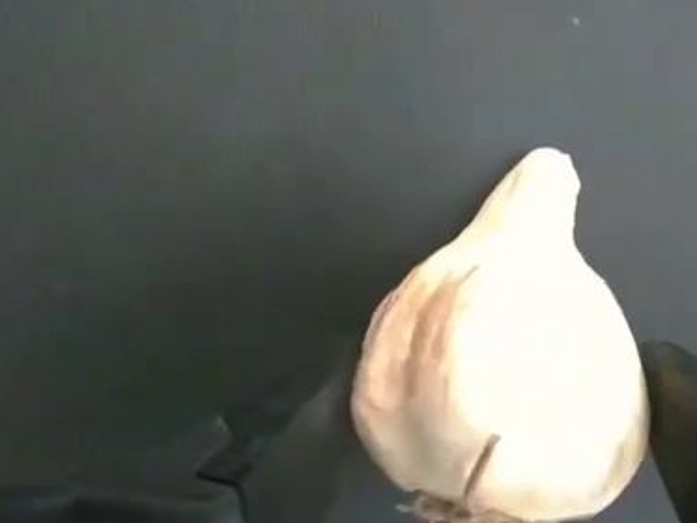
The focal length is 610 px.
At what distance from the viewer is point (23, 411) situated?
0.12m

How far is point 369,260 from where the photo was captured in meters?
0.12

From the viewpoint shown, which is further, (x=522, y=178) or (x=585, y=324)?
(x=522, y=178)

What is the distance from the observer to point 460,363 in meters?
0.08

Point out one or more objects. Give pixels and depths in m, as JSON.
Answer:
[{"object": "garlic bulb", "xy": [501, 372], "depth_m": 0.084}]

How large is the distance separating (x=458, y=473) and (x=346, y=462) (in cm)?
4.3

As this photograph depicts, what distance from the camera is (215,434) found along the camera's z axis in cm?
7.4

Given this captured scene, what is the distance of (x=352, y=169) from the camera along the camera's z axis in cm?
11.8

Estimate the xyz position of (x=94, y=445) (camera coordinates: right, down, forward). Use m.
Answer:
(-0.047, 0.035, 0.123)

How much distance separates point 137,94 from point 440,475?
0.09 meters

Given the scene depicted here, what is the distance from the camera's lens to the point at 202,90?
0.388 ft

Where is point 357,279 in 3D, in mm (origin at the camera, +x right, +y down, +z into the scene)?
(2, 3, 119)

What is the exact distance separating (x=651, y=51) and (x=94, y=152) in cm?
11.0

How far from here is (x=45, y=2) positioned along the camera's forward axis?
4.65 inches

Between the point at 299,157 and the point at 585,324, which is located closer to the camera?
the point at 585,324

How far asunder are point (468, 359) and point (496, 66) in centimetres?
6.3

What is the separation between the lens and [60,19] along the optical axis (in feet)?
0.39
